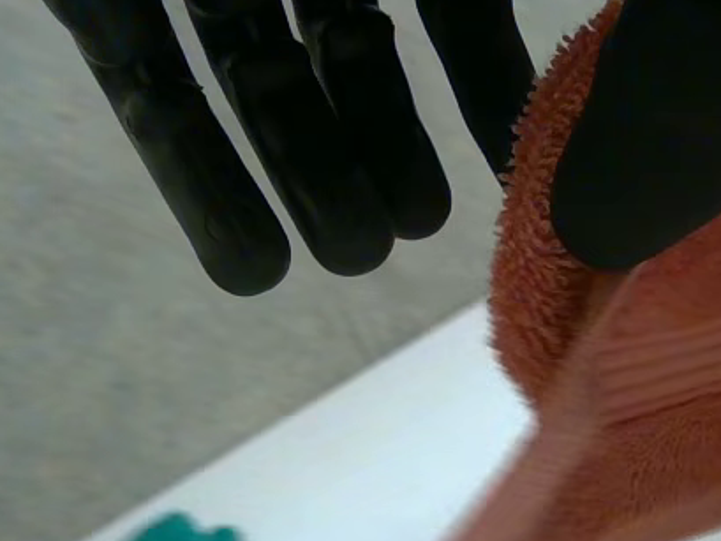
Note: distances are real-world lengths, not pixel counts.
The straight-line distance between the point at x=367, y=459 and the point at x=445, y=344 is 17.5 centimetres.
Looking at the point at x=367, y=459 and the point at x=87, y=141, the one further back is the point at x=87, y=141.
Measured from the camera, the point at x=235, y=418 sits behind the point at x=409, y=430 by 16.5 centimetres.
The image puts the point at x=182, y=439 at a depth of 63.1 centimetres.
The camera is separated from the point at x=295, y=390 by 65.4 centimetres.
